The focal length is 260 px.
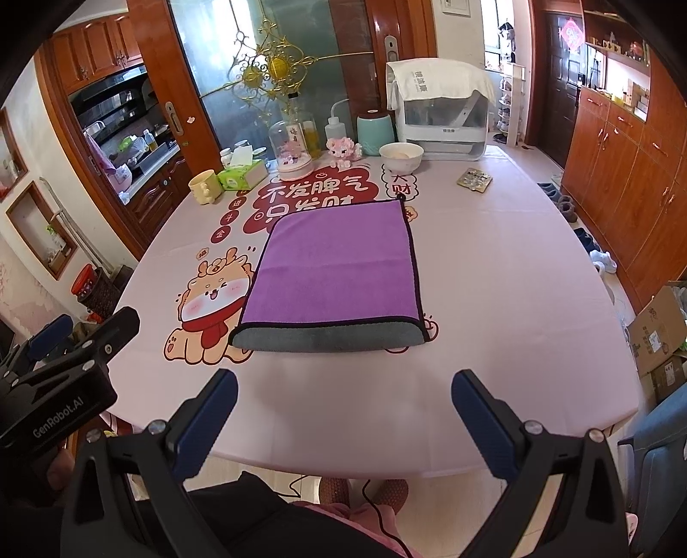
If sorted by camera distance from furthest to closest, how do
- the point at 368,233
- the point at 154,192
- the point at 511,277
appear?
the point at 154,192 > the point at 368,233 > the point at 511,277

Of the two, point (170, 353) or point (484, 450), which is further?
point (170, 353)

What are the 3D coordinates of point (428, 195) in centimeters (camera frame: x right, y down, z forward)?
(19.3, -22.8, 55.2)

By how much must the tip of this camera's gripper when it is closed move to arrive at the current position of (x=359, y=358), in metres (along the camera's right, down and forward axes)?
(0.020, 0.050, 0.225)

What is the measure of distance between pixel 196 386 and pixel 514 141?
3.536 m

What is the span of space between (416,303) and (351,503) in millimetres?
859

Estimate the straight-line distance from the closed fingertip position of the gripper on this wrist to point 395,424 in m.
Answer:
0.215

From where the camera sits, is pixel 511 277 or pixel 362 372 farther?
pixel 511 277

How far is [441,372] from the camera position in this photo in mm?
321

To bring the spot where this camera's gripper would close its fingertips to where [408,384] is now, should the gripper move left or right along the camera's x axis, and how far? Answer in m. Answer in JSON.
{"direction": "right", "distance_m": 0.082}

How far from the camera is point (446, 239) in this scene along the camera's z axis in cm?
46.2

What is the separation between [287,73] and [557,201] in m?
2.167

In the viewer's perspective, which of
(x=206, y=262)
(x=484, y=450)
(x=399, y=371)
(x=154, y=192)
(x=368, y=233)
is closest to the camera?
(x=484, y=450)

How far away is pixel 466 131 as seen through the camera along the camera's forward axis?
1.806 feet

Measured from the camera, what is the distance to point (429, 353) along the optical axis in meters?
0.340

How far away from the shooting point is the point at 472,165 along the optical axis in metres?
0.619

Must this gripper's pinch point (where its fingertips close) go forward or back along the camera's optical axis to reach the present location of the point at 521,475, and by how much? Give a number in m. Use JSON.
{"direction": "back", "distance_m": 0.082}

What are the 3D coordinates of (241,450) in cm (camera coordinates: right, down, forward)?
(-14.1, 21.3, 29.5)

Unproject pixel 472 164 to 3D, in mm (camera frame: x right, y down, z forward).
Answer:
(370, -380, 627)

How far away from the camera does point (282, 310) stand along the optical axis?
1.368 ft

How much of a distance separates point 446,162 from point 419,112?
171 mm

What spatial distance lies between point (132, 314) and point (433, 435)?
1.067 feet

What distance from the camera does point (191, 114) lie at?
66.5cm

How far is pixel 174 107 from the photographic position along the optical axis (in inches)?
25.08

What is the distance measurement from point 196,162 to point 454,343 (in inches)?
43.03

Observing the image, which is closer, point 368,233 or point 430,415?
point 430,415

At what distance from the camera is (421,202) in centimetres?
54.0
